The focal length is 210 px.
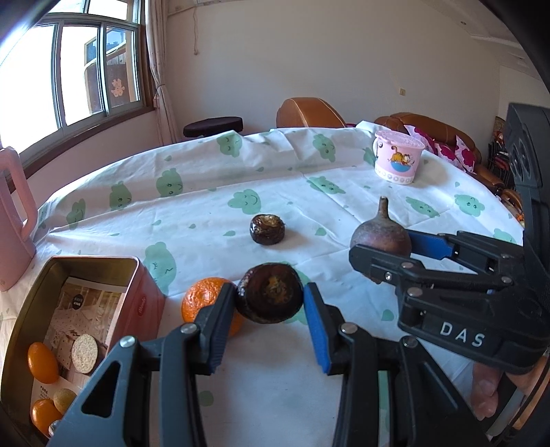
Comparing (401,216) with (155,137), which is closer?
(401,216)

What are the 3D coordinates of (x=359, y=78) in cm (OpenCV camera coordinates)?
(105.0, -181.9, 177.7)

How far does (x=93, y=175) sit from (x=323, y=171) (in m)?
0.424

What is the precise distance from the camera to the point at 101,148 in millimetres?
1050

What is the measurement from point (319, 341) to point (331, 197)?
23.8cm

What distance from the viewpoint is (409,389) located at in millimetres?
41

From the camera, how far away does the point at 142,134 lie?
1546 millimetres

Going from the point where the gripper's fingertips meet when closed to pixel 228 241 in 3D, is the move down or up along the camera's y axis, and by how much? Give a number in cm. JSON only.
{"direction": "up", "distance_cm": 2.9}

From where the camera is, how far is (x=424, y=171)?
13.20 inches

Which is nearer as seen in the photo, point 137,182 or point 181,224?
point 181,224

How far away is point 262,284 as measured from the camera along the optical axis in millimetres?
114

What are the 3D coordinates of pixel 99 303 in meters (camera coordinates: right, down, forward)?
(-0.166, 0.067, 0.148)

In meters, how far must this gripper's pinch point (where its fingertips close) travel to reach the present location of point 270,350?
0.045

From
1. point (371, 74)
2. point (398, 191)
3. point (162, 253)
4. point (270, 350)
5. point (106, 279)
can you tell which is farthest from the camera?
point (371, 74)

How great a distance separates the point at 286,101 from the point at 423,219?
1.544 m

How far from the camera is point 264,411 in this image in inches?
3.78

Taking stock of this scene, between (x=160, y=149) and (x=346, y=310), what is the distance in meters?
0.371

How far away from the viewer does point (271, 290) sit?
0.374 feet

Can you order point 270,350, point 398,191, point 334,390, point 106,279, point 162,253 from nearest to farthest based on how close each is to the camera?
point 334,390 → point 270,350 → point 106,279 → point 162,253 → point 398,191

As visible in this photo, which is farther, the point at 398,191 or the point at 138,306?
the point at 398,191

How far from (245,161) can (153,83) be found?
7.128 ft

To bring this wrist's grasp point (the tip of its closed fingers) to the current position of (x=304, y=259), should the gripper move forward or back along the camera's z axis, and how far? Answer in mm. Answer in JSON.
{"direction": "forward", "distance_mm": 67}

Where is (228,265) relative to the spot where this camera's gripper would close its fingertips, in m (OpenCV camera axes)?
(-0.038, -0.007, 0.060)

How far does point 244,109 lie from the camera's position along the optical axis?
2.040 metres

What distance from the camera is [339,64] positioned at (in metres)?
1.680

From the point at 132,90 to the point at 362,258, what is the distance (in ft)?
7.774

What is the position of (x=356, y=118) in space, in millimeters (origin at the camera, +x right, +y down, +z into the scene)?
(1061, -1422, 2108)
